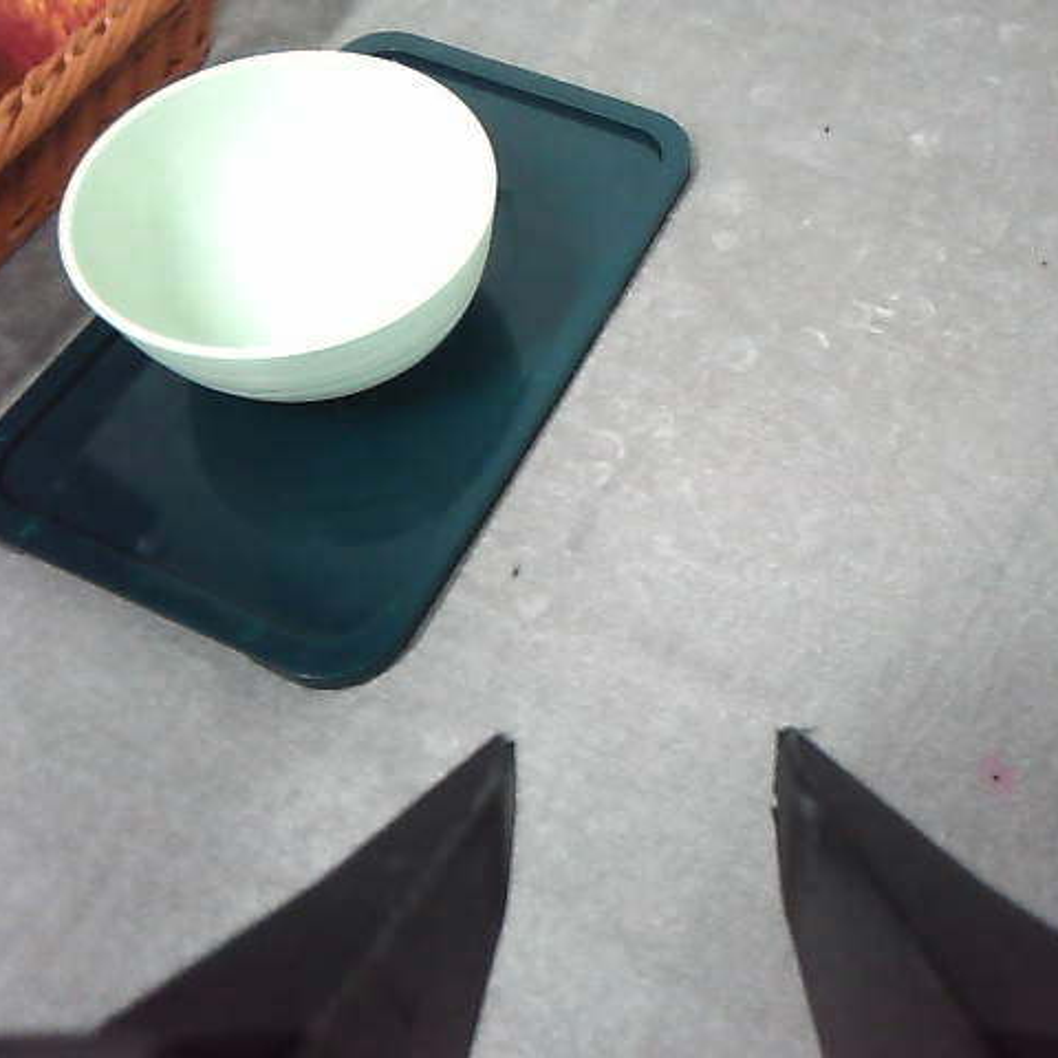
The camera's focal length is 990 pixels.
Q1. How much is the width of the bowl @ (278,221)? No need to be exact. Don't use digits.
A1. twelve centimetres

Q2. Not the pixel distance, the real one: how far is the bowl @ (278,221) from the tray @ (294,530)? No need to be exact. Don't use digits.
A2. eleven centimetres

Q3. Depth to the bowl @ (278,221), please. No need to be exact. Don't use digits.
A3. thirty-five centimetres

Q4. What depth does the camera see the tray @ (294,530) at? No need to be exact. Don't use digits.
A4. thirty-two centimetres

